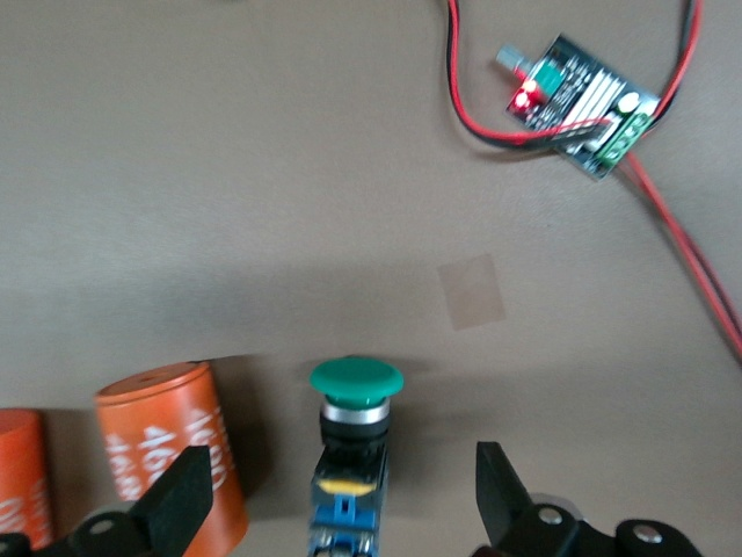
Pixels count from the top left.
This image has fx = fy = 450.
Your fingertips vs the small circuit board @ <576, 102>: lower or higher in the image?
In the image, the fingertips appear lower than the small circuit board @ <576, 102>.
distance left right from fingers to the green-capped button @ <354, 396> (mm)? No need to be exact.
About 2 mm to the right, I think.
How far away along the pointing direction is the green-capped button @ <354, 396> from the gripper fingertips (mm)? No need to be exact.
14 mm from the fingertips.
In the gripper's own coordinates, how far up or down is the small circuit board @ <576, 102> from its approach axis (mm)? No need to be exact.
Go 132 mm up.
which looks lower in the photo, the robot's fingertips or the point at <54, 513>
The point at <54, 513> is lower in the photo.
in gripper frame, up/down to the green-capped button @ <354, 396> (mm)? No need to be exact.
Jog 17 mm up.
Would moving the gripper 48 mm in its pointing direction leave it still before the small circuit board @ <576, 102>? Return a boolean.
false
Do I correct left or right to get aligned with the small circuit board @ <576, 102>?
Right, that's it.
